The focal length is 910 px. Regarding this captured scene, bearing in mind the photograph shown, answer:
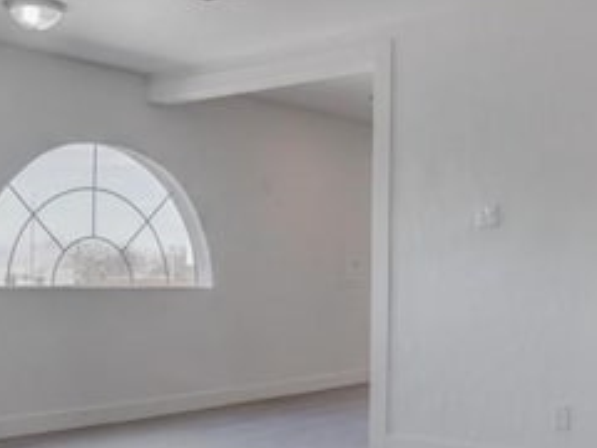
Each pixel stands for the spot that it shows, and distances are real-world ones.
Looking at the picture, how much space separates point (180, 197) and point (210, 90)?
3.46 ft

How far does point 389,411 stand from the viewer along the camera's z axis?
5.27 m

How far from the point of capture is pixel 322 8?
508cm

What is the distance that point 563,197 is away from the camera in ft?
15.3

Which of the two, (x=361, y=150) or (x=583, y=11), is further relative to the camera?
(x=361, y=150)

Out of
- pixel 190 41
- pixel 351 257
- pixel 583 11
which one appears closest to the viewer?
pixel 583 11

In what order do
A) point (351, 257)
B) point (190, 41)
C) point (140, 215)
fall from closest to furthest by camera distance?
1. point (190, 41)
2. point (140, 215)
3. point (351, 257)

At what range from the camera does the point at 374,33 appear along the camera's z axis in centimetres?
546

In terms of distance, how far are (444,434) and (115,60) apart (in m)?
3.46

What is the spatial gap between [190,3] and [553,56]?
1.97 meters

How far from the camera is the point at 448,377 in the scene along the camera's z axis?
16.5 feet

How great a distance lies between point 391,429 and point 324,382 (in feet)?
10.1

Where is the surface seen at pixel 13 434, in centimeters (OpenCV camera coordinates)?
(-185, 137, 598)

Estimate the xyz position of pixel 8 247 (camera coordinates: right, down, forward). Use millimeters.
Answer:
(-1920, 160, 6147)

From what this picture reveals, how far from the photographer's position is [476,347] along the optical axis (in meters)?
4.94

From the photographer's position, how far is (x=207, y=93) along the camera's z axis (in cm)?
662

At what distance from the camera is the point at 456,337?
5033 millimetres

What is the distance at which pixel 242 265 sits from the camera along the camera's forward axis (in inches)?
300

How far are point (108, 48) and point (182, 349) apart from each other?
239cm

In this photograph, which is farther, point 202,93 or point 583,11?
point 202,93

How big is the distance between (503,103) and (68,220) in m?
3.27

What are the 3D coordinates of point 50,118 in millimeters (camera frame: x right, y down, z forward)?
(-1683, -719, 6319)

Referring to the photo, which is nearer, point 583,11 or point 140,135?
point 583,11
